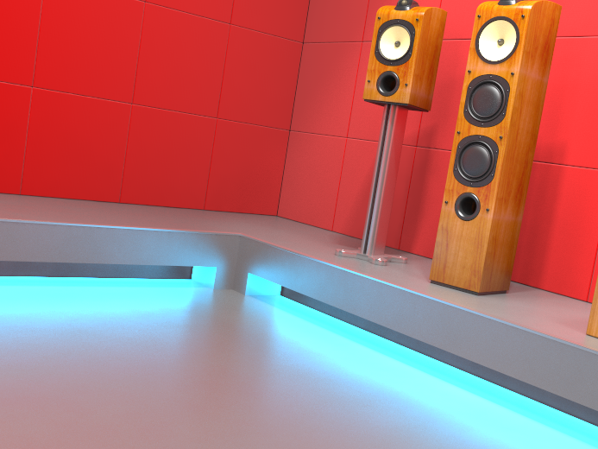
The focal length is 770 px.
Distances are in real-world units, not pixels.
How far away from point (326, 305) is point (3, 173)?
159cm

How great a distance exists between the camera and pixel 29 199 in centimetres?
344

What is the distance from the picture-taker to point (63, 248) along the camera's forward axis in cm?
287

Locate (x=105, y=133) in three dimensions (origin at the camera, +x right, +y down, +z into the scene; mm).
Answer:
(-948, -446, 3735)

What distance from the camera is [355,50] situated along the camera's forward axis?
4017mm

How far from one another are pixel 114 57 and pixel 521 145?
6.63 feet

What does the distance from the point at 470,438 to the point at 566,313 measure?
828 mm

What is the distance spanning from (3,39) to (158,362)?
193 centimetres

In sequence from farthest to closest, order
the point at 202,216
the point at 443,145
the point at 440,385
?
the point at 202,216 → the point at 443,145 → the point at 440,385

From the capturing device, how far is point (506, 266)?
2783mm

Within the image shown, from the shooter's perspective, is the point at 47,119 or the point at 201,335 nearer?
the point at 201,335

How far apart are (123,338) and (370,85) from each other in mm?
1434

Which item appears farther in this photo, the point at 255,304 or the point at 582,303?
the point at 255,304

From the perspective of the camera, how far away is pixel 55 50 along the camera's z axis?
352cm

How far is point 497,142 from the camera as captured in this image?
8.63 feet

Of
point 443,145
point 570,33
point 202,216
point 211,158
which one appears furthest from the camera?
point 211,158

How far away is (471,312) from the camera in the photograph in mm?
2356

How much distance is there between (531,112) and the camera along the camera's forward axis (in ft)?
8.88

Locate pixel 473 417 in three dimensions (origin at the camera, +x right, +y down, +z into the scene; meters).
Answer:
(0.48, 0.53, 2.12)

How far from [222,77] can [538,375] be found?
8.25 feet

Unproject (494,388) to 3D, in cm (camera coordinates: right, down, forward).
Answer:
(63, 52, 246)

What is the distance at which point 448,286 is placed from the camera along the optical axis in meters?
2.75

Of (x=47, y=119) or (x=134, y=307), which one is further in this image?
(x=47, y=119)
